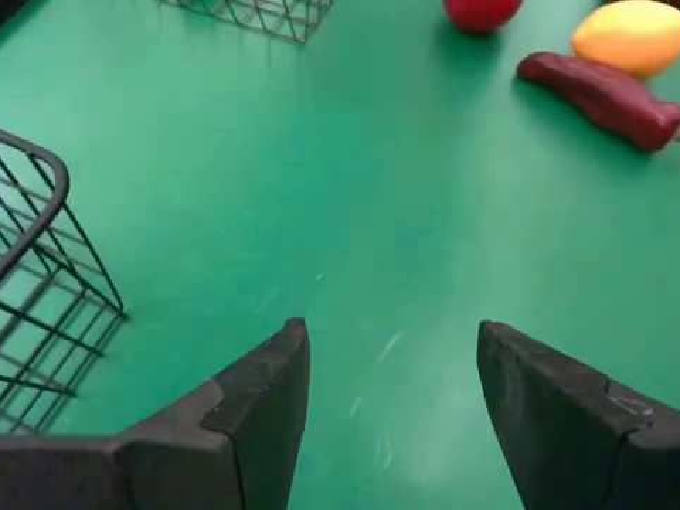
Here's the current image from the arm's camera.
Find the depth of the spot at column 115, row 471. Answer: 0.036 m.
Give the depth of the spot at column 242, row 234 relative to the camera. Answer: 0.306 m.
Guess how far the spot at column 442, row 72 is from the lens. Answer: 0.371 m.
